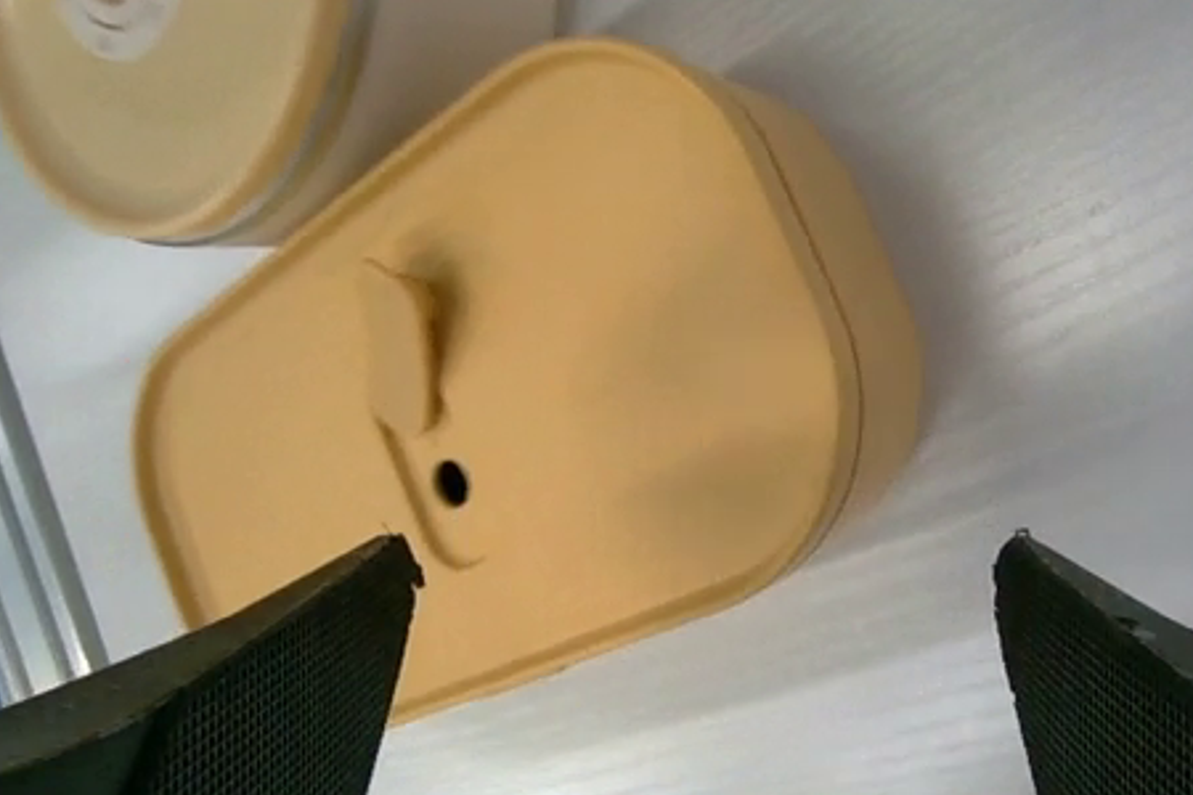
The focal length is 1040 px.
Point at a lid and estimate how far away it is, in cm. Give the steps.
Pixel: (550, 353)
Edge pixels: (400, 149), (588, 653)
Size in the image = sqrt((588 - 400)^2 + (653 - 149)^2) = 538 px
Real size: about 10.0 cm
Depth = focal length * real size / size in the image = 1040 * 10.0 / 538 = 19.3 cm
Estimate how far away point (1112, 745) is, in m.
0.11
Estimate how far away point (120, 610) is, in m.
0.35
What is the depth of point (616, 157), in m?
0.17
